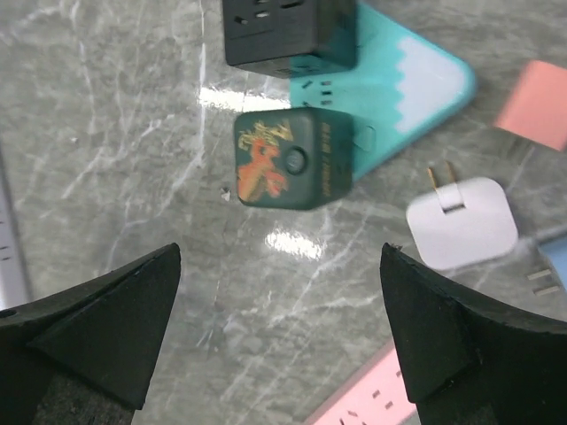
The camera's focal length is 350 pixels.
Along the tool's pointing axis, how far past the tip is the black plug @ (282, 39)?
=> 3.9 inches.
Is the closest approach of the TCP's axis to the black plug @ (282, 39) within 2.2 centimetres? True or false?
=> False.
